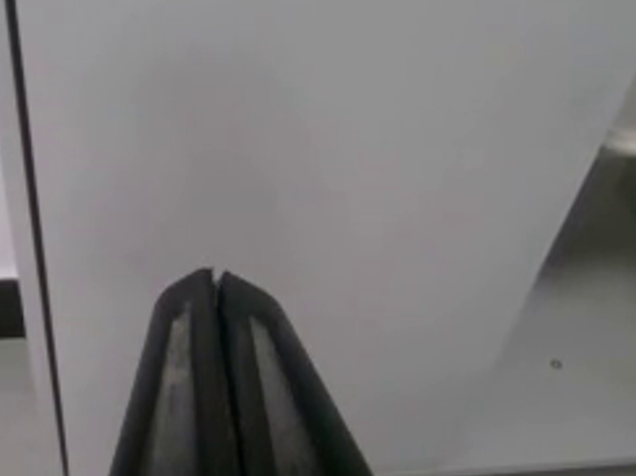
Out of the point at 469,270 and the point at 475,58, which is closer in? point at 475,58
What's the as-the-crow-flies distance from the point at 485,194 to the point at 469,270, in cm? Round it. 4
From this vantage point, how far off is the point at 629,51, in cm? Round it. 30
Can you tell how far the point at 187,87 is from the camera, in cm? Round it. 27
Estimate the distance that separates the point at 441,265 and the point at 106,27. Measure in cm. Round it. 17
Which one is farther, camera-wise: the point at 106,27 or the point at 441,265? point at 441,265
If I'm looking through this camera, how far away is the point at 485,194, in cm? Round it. 33
